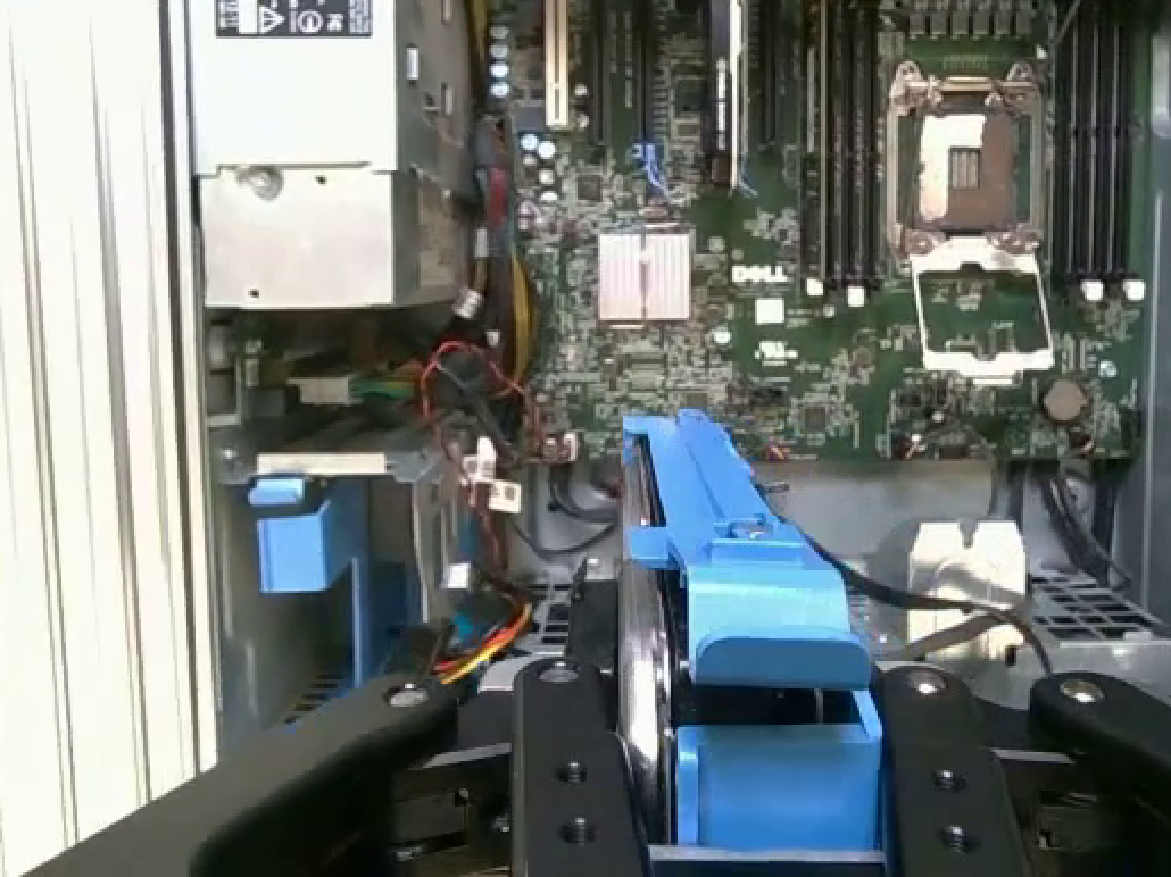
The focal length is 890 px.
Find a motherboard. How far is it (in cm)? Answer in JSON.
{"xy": [821, 107], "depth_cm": 42.7}
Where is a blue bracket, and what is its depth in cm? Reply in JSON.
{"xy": [312, 528], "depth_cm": 30.5}
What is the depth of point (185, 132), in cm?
28.3
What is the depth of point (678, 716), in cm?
9.7
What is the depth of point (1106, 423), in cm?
44.7
